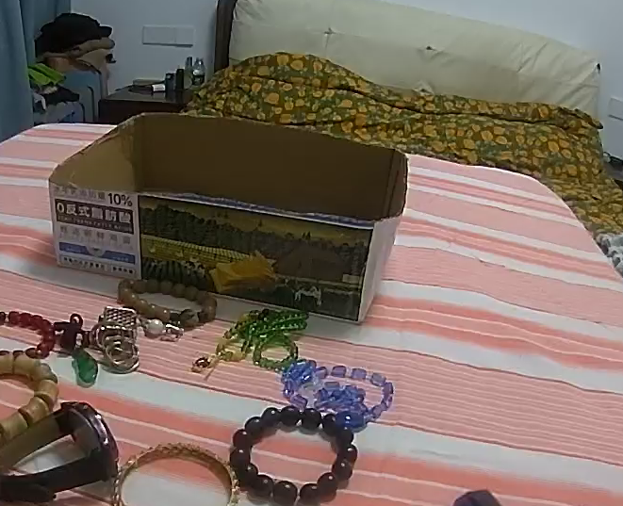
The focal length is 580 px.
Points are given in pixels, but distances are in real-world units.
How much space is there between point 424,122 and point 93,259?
77.49 inches

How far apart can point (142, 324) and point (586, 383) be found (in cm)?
35.1

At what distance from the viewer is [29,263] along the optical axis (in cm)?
48.0

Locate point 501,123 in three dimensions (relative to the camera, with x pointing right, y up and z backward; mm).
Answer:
(794, 541, -2271)

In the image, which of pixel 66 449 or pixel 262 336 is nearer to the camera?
pixel 66 449

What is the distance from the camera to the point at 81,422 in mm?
280

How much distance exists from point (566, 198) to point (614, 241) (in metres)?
0.797

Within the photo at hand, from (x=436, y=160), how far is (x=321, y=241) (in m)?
0.539

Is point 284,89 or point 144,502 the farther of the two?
point 284,89

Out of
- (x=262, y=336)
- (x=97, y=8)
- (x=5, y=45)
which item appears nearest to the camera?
(x=262, y=336)

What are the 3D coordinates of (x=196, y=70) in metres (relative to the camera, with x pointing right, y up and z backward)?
(-0.530, 0.896, -2.678)

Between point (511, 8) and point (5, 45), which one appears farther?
point (511, 8)

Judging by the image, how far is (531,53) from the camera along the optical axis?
2336 mm

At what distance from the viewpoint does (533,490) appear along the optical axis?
313 millimetres

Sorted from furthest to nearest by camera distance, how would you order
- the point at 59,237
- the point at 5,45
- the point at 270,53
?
the point at 270,53 → the point at 5,45 → the point at 59,237

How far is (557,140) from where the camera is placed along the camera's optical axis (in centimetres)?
221.5

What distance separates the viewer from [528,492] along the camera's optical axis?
0.311 meters

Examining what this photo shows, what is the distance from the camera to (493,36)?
7.676ft

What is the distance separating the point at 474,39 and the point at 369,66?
48.5cm

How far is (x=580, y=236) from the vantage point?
28.14 inches

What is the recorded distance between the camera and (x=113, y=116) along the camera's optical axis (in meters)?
2.516

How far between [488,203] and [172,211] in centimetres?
48.7

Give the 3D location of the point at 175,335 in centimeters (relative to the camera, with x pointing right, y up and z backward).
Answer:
(-9.9, -6.0, -41.1)
